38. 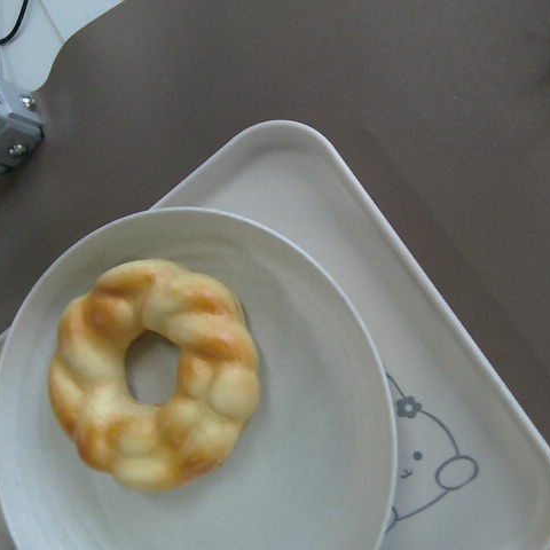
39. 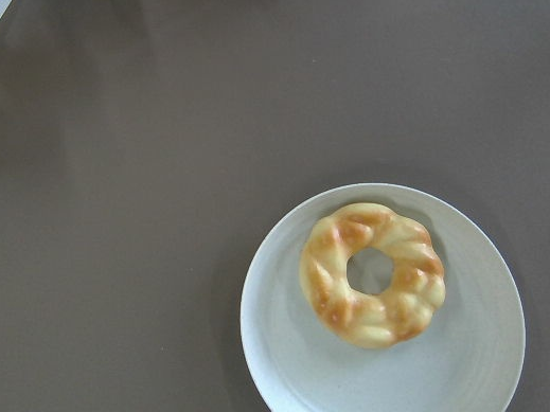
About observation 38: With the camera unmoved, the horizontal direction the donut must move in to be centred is right.
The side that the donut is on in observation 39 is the right.
